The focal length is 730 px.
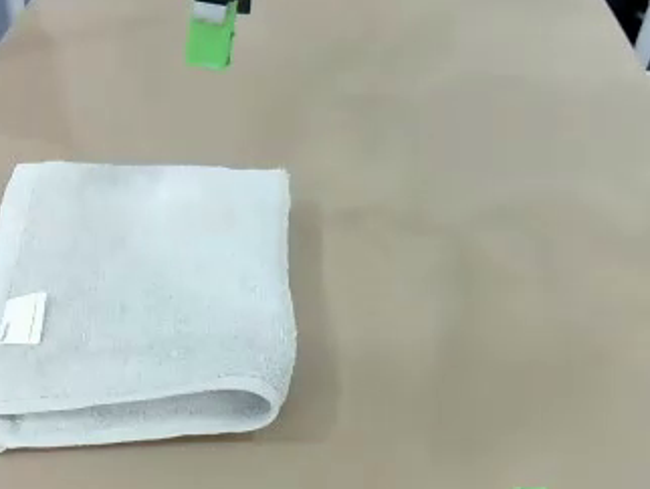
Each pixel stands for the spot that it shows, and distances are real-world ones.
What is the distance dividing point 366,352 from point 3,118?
13.36 inches

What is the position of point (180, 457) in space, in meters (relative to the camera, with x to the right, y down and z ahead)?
(-0.069, 0.102, 0.336)

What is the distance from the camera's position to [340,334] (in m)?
0.399

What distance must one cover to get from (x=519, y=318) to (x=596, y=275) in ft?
0.234

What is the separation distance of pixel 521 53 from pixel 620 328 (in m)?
0.319

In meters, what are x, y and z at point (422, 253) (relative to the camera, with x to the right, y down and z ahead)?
(0.060, 0.005, 0.448)

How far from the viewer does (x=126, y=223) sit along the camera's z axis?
16.89 inches

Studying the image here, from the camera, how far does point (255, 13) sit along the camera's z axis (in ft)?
2.148

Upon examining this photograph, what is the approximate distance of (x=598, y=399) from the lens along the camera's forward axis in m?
0.381

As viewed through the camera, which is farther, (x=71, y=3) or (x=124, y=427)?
(x=71, y=3)

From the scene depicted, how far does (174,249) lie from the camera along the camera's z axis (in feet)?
1.356

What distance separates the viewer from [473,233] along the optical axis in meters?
0.466

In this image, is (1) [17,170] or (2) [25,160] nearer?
(1) [17,170]

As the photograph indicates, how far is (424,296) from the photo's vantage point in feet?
1.389

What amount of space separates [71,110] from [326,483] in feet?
1.155

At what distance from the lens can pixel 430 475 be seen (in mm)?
341

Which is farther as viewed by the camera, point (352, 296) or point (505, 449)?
point (352, 296)

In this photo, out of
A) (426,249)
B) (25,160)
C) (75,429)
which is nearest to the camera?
(75,429)

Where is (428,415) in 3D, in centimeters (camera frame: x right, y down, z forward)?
(5.4, 8.7, 36.5)

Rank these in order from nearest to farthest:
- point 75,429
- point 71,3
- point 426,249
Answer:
1. point 75,429
2. point 426,249
3. point 71,3

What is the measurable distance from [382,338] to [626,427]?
0.145 meters

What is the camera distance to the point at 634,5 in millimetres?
2029

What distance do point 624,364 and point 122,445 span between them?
0.283 meters
